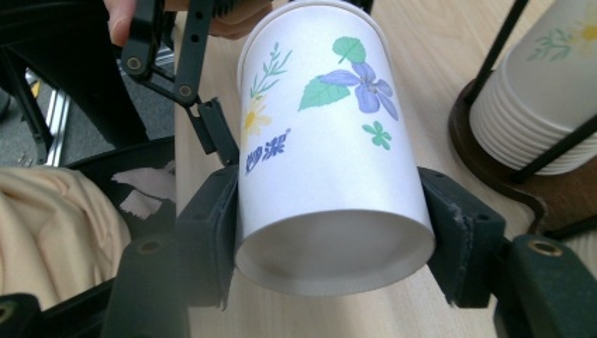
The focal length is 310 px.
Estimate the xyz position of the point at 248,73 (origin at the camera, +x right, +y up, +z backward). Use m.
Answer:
(-0.015, 0.029, -0.093)

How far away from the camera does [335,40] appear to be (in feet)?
0.27

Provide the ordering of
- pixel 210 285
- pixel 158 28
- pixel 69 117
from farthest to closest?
1. pixel 69 117
2. pixel 158 28
3. pixel 210 285

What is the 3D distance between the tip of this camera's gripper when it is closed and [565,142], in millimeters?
128

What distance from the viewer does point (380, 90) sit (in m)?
0.08

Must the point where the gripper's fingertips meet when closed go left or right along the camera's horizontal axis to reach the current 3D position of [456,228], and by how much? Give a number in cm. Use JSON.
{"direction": "right", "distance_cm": 2.7}

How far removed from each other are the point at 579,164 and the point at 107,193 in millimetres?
399

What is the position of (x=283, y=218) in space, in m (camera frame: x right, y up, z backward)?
(-0.003, -0.010, -0.060)

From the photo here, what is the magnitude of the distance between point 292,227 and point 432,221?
0.126 ft

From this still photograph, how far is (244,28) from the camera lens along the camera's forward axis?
0.614ft

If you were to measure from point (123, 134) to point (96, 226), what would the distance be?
0.21 m

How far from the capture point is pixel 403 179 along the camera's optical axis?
0.226ft

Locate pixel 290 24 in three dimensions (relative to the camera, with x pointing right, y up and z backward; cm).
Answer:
(-0.2, 4.1, -8.7)

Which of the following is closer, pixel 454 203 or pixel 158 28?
pixel 454 203

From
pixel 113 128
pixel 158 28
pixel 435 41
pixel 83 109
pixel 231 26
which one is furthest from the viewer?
pixel 113 128

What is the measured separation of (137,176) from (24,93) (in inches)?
42.07

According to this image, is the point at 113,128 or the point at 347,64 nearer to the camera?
the point at 347,64

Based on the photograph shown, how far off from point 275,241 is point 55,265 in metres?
0.25

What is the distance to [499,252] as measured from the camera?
0.217ft

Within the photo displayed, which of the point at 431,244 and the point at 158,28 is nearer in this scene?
the point at 431,244

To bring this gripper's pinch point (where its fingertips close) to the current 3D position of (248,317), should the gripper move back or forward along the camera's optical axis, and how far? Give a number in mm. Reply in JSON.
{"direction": "forward", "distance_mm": 71}

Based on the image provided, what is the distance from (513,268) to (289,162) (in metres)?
0.05

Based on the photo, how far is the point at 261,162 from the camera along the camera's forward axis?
6.9cm

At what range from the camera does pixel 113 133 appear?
44.5cm

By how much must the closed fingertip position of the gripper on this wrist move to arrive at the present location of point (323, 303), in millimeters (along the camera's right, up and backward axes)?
(6, -74, -69)

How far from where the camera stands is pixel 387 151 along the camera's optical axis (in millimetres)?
69

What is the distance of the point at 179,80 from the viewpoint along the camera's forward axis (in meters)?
0.13
